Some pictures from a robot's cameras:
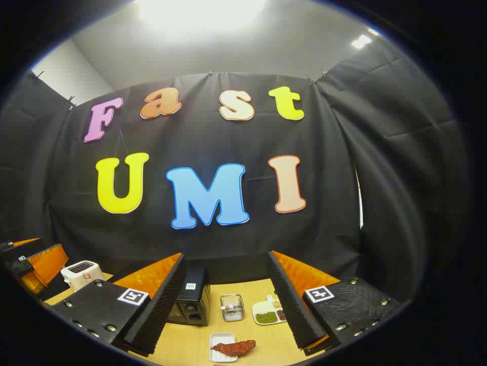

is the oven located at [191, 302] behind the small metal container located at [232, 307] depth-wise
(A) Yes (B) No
B
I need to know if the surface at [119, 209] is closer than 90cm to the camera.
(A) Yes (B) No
A
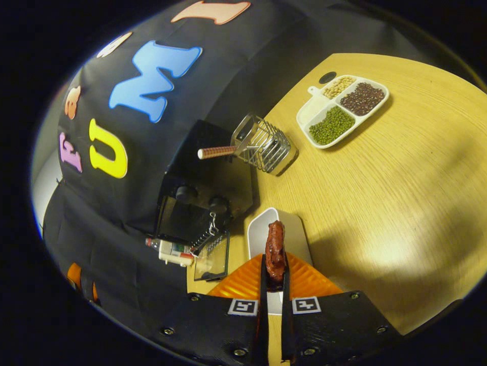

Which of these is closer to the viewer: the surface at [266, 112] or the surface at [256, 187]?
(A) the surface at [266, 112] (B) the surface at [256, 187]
B
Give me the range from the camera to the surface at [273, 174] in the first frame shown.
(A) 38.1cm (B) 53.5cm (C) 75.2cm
C
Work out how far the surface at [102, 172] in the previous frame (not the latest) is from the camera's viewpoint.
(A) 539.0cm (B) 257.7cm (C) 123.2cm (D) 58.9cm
D
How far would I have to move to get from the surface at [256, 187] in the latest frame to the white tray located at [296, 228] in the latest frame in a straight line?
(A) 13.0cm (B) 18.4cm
B
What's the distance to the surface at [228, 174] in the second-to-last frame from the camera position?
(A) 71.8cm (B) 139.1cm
A
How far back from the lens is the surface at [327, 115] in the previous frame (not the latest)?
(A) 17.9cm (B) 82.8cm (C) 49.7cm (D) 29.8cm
B
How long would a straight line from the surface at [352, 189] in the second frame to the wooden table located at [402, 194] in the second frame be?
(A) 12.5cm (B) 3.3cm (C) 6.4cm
C
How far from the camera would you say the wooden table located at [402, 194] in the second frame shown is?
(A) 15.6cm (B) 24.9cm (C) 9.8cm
C
